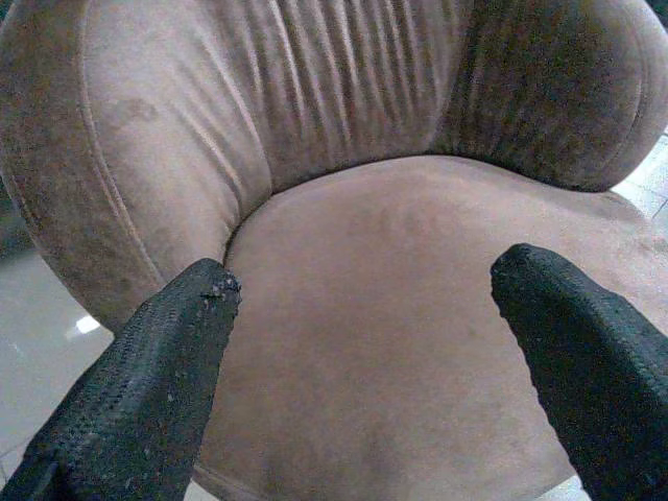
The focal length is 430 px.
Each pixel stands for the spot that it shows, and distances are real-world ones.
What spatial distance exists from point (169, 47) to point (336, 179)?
32.5 centimetres

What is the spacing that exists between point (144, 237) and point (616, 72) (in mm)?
671

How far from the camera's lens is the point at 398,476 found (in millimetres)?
407

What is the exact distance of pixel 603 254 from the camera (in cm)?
59.3

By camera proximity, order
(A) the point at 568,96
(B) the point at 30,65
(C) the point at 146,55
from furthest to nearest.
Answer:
(A) the point at 568,96 > (C) the point at 146,55 > (B) the point at 30,65

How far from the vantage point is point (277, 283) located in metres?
0.555

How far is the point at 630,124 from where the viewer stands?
63.7cm

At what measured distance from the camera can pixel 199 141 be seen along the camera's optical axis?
525 millimetres

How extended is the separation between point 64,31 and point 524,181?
67.9cm

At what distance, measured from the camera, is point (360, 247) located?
1.921 ft

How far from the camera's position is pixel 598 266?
1.879ft

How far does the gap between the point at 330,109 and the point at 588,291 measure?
64.6 cm

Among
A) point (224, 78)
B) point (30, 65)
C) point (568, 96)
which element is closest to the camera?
point (30, 65)

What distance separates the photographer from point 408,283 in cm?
53.3

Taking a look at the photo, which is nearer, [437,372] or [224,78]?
[437,372]

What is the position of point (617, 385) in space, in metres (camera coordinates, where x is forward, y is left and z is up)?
(0.066, -0.044, -0.021)

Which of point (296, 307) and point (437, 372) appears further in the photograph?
point (296, 307)

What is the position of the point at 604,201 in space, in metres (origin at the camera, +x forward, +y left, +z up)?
(0.711, -0.450, 0.082)

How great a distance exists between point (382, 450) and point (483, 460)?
0.326 ft

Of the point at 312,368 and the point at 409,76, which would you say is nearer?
the point at 312,368

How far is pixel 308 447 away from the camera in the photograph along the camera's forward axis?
1.394 feet

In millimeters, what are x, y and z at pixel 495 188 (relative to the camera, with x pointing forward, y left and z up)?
(705, -264, 104)

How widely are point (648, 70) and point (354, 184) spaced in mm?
454
